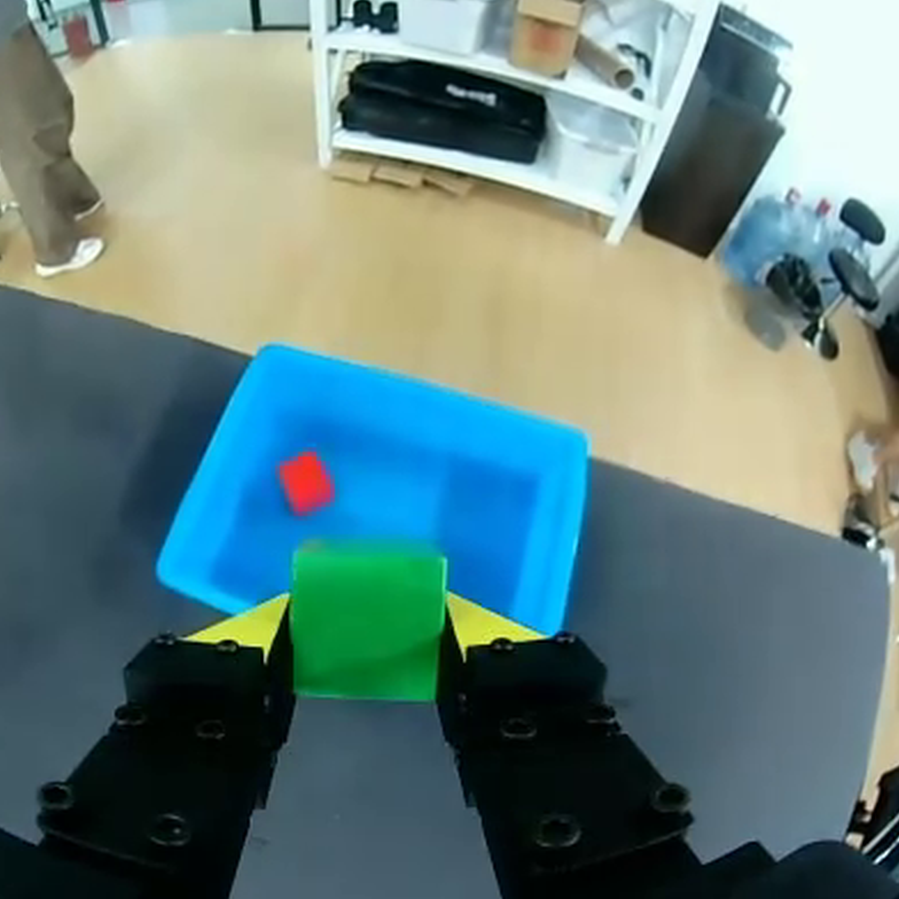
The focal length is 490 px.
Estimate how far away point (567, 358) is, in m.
1.29
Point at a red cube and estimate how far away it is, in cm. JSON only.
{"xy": [303, 482], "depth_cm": 31.5}
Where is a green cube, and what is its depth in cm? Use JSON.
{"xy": [368, 618], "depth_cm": 9.6}
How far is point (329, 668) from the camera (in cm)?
9.5
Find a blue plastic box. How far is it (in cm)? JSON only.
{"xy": [207, 507], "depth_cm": 27.8}
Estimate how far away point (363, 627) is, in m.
0.10
